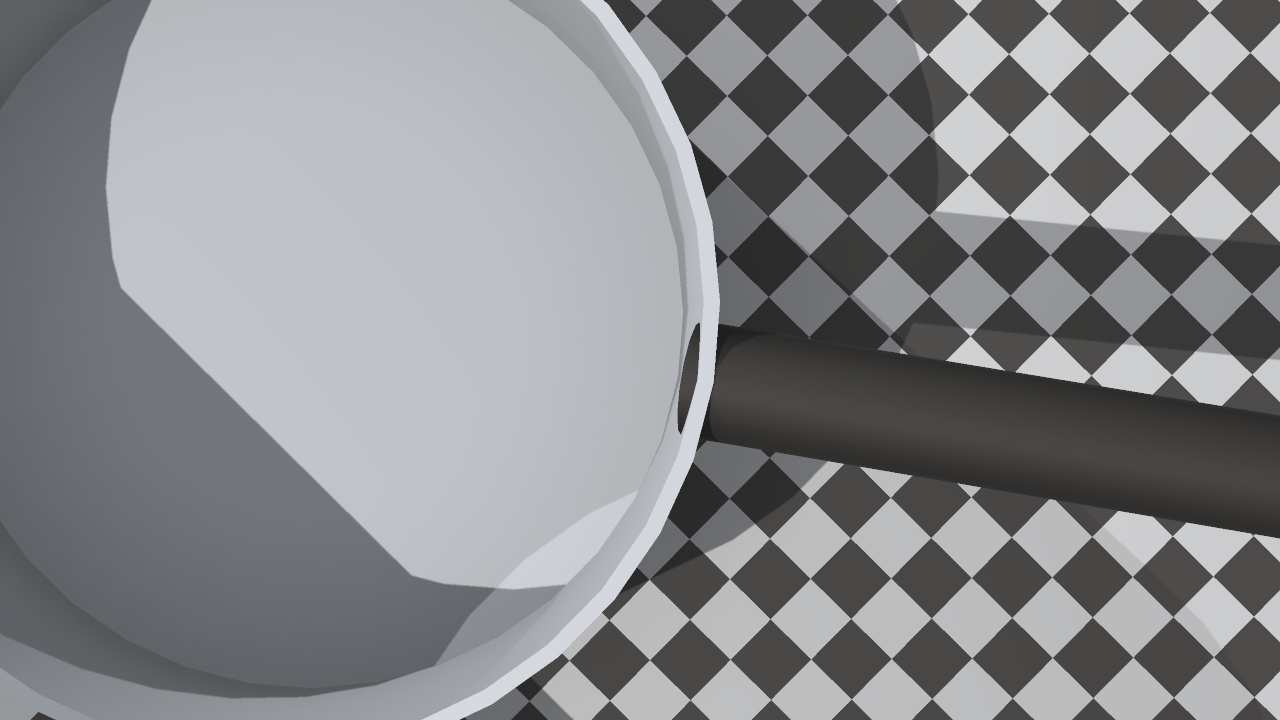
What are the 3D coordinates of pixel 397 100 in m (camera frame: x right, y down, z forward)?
(-0.052, -0.055, 0.669)

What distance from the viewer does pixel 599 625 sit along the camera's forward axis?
2.207 ft

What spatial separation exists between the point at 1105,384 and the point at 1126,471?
0.11 meters

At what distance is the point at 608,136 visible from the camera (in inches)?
26.34

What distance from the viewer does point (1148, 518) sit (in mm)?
673

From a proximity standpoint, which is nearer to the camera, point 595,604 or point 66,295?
point 595,604

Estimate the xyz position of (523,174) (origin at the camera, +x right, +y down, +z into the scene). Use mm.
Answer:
(-25, -40, 669)

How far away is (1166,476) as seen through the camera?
0.56 meters

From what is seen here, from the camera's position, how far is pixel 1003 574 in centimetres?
67.3

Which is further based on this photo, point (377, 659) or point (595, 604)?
point (377, 659)

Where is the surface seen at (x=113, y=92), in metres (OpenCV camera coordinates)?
(-0.112, -0.057, 0.669)

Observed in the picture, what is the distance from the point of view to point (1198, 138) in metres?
0.67

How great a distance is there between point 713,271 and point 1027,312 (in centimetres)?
11.8

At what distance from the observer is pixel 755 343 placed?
22.88 inches

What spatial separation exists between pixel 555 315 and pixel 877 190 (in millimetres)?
74

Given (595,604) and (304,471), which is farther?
(304,471)

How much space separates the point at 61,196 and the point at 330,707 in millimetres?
126

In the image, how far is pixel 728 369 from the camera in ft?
1.90

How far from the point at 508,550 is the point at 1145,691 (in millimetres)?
140

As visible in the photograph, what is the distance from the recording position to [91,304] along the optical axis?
0.67 metres

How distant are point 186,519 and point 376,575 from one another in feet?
0.14
